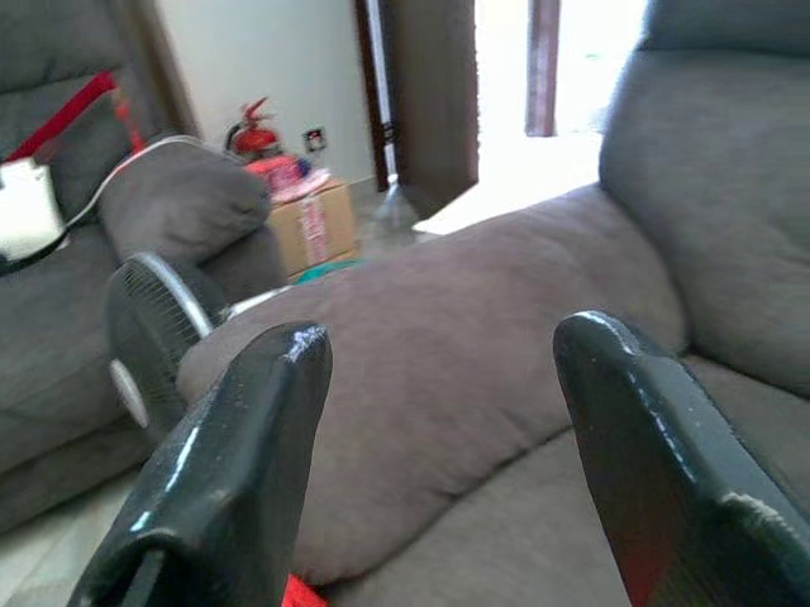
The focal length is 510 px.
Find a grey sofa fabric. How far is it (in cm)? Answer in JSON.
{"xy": [443, 392], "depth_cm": 46.0}
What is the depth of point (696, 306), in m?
0.590
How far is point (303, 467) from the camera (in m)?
0.082
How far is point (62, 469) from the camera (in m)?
0.905
